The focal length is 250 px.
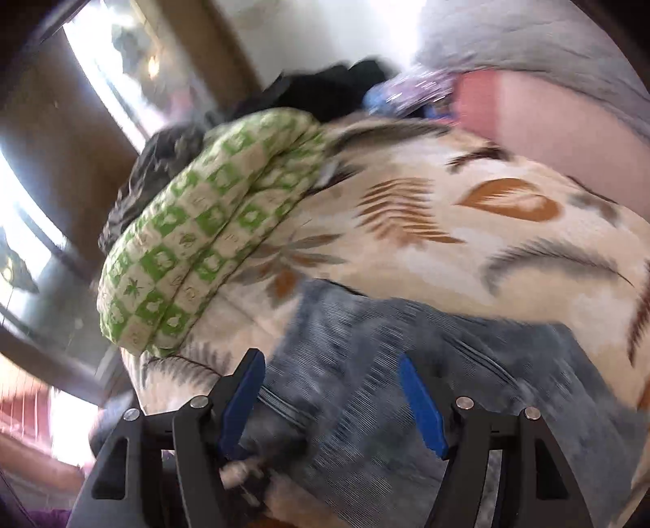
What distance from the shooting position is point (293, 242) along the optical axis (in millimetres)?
363

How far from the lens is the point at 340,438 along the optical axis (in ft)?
0.554

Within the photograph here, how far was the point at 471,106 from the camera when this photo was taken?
1.090 ft

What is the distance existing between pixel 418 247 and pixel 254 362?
25.4cm

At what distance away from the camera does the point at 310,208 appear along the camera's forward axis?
1.288 ft

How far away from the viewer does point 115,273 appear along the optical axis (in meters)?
0.242

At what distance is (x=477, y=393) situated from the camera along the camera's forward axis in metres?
0.158

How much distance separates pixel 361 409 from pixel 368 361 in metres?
0.040

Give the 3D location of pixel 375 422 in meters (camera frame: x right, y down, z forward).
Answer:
(0.034, 0.100, 0.162)

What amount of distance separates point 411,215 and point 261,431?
31.9 centimetres

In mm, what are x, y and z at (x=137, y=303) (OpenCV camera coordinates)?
(-245, 22, 250)

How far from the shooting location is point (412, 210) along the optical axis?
1.091ft

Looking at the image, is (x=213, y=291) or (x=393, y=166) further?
(x=393, y=166)

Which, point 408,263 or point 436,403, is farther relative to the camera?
point 408,263

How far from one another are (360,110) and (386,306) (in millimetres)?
577

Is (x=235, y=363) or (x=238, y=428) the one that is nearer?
(x=238, y=428)

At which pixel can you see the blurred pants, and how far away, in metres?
(365, 379), 0.188 metres

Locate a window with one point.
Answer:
(36, 228)

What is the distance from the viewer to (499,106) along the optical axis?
0.936ft
